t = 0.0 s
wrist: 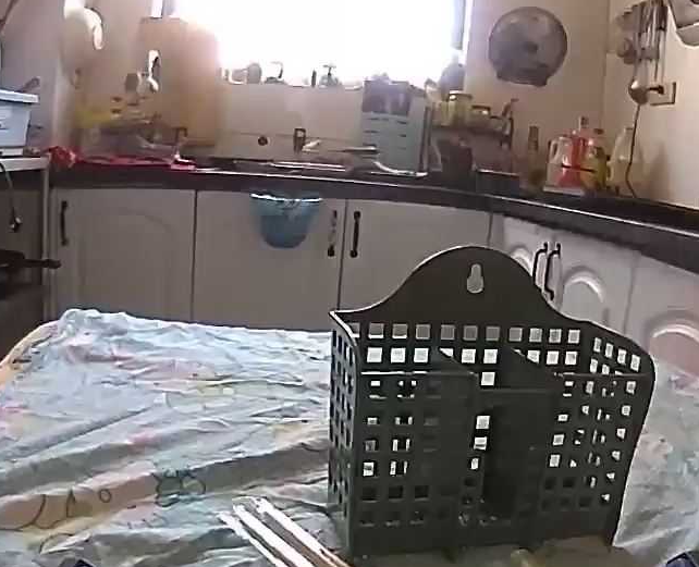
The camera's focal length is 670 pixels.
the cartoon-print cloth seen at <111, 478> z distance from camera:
401mm
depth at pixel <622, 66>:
2235mm
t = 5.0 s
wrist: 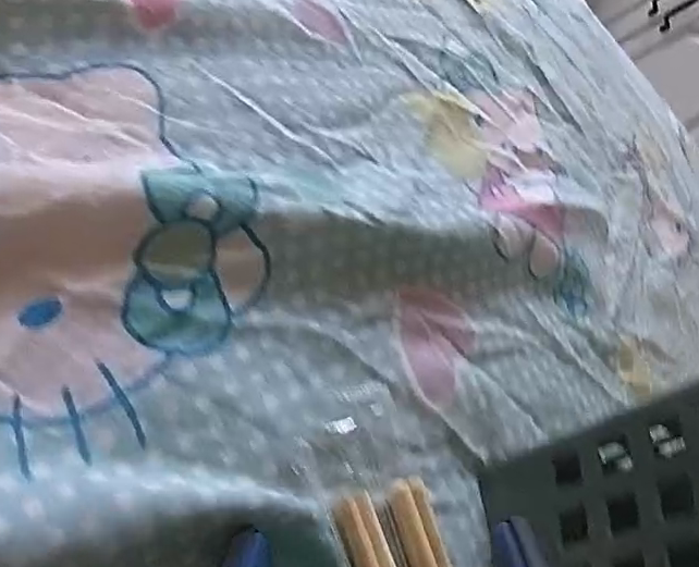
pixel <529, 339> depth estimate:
208mm
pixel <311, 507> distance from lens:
126mm
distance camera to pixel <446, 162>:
214mm
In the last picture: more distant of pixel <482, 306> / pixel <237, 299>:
pixel <482, 306>
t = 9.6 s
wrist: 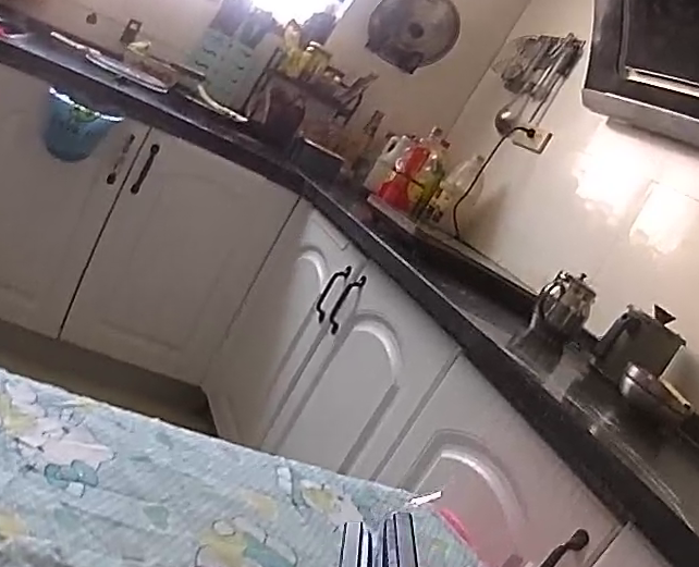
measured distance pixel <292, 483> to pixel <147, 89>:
1302mm
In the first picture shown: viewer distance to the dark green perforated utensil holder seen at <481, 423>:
354mm
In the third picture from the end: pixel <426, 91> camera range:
2352mm
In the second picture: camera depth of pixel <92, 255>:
116mm
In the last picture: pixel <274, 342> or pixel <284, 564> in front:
pixel <284, 564>
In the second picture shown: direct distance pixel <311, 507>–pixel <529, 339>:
108mm
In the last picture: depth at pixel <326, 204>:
1519mm
